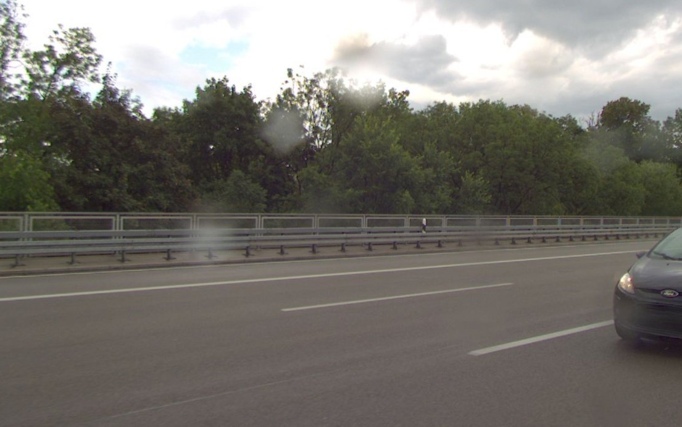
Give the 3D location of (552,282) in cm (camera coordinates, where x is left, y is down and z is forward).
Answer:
(-456, 144, 1312)

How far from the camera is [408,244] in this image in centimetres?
2492

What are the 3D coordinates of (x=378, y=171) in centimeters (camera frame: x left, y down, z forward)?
(-190, -200, 3044)

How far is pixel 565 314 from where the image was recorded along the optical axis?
9.04m

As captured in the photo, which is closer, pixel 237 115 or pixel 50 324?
pixel 50 324

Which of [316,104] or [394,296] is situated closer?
[394,296]

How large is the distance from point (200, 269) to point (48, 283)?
13.3 feet

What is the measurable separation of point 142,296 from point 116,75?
18545 millimetres

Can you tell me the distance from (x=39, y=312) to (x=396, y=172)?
24.0 meters

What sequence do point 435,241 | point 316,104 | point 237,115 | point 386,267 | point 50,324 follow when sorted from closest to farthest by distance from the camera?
point 50,324 → point 386,267 → point 435,241 → point 316,104 → point 237,115

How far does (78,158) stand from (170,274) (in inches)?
650

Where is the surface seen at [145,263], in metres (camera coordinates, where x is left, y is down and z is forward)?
(5.29, 1.30, 16.73)

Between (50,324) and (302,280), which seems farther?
(302,280)

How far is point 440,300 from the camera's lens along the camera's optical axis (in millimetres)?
10367

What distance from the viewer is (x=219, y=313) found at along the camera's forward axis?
9001 millimetres

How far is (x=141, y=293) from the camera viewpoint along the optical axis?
11243 mm

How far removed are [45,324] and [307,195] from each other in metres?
24.7

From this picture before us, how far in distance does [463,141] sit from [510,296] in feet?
131

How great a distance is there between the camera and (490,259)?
64.0ft

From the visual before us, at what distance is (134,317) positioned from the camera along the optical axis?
337 inches

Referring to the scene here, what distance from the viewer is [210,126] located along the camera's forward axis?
46894mm

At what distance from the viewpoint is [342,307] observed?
959cm

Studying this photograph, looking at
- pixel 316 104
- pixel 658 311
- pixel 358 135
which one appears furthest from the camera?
pixel 316 104
